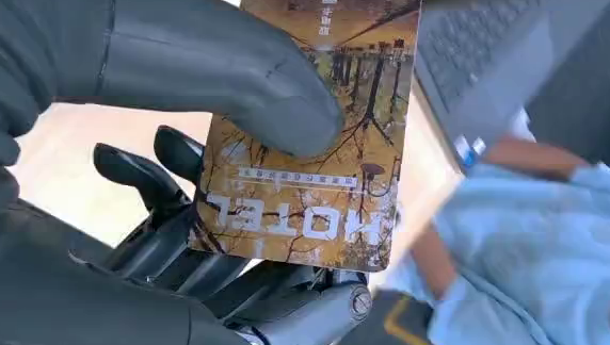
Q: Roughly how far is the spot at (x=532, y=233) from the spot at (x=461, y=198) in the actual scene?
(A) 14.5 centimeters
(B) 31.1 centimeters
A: (A)
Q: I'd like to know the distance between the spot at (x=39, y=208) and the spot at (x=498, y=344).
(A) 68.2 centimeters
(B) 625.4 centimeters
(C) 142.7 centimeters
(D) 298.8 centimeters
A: (A)
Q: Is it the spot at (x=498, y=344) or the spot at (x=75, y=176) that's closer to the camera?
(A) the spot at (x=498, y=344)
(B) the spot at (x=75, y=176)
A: (B)
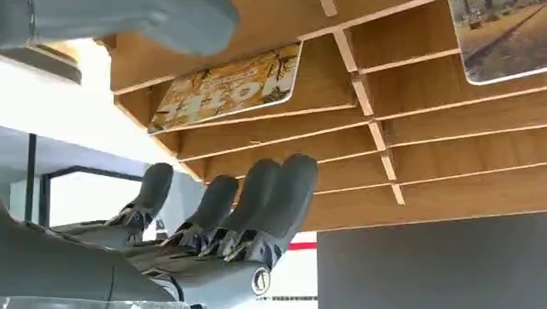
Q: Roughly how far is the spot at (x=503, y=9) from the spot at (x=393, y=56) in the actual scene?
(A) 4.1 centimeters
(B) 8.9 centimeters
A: (A)
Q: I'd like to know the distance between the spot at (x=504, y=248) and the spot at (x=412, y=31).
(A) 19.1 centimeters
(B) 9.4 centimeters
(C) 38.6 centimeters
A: (A)
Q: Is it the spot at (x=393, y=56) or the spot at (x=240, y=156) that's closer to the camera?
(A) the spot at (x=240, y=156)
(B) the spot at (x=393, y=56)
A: (B)
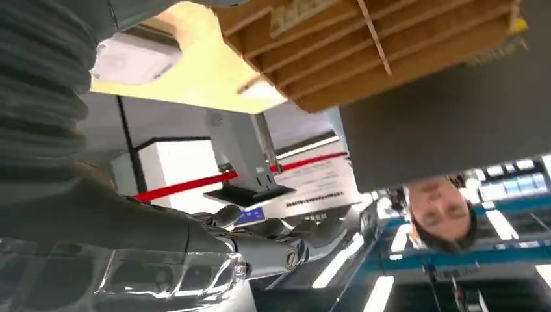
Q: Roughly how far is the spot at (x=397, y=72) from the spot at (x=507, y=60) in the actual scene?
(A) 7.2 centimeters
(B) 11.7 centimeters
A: (B)
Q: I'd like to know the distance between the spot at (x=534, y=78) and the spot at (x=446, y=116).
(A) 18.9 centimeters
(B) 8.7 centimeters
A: (B)
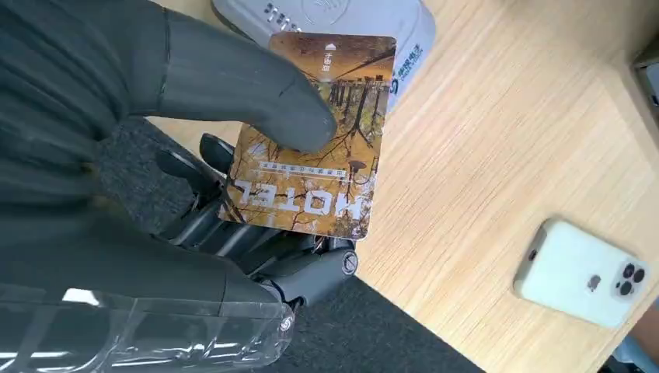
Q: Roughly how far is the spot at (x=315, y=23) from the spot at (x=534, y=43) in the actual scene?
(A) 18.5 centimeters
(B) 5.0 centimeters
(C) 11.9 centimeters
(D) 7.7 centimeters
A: (A)
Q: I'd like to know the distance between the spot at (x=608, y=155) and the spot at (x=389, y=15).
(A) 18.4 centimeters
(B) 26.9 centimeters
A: (B)
